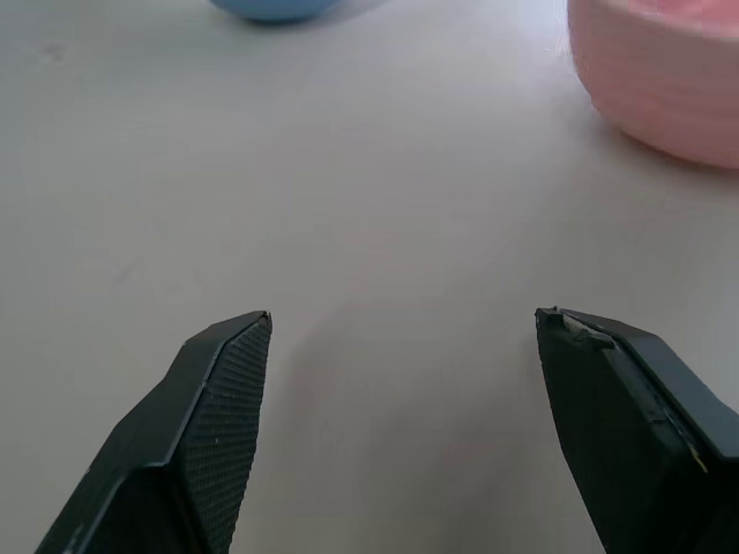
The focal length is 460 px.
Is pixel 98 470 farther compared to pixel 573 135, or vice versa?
pixel 573 135

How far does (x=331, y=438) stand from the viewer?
9.8cm

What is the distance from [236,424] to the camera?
0.245 ft

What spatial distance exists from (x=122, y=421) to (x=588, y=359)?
7.3 centimetres

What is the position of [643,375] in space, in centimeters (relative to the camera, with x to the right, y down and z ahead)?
(4.2, 1.5, 6.7)

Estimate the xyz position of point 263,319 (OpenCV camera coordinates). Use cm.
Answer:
(-2.1, 0.9, 9.6)

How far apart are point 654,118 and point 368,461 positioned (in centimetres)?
15.1

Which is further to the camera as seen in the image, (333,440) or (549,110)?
(549,110)

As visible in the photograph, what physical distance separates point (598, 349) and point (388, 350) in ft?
0.188

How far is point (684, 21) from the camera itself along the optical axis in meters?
0.132

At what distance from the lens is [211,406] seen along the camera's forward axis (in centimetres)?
6.6

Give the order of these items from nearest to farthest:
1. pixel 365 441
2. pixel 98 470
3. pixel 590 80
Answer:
1. pixel 98 470
2. pixel 365 441
3. pixel 590 80

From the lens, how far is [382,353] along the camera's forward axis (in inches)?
4.71

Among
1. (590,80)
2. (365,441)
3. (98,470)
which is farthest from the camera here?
(590,80)

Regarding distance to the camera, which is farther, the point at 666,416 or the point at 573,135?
the point at 573,135

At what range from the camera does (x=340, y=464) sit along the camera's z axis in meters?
0.093

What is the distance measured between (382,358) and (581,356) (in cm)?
5.2

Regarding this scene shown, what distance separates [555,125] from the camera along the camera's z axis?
7.80 inches

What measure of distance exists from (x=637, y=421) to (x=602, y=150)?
15.5 centimetres

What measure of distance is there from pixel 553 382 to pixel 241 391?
6.0cm

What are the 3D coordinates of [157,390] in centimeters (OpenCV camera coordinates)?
(-3.0, 1.6, 6.5)

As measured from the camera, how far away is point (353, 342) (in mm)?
124

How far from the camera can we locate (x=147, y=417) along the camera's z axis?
0.201ft
